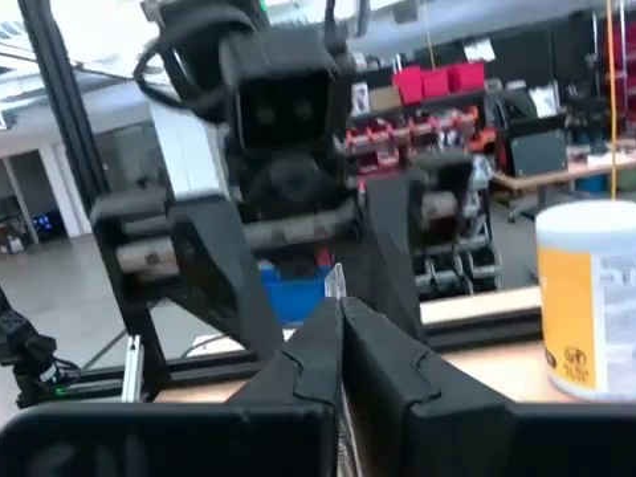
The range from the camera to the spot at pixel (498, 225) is 3794 millimeters.
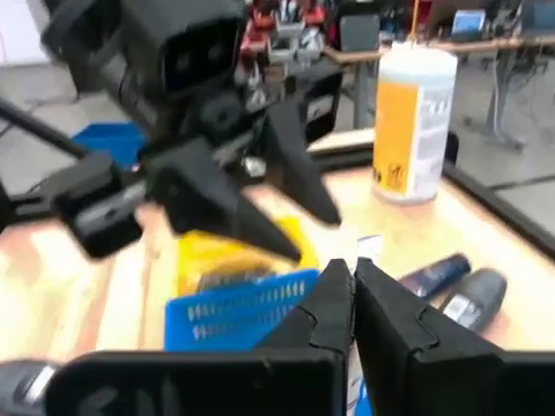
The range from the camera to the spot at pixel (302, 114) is 216 millimeters.
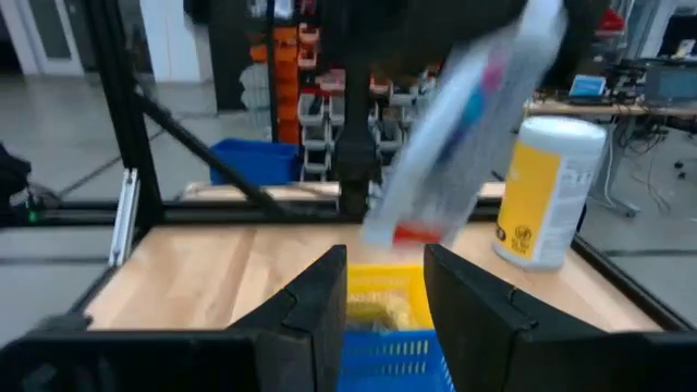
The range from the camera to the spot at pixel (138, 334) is 35 millimeters.
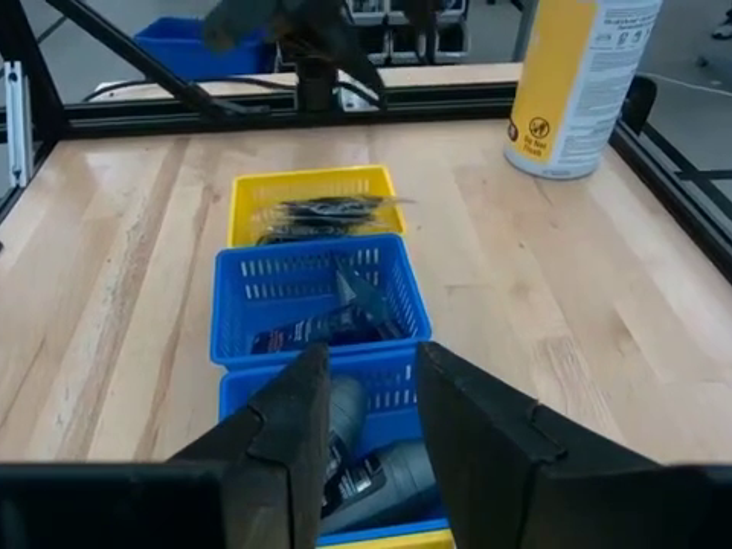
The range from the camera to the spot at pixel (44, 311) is 419 millimeters.
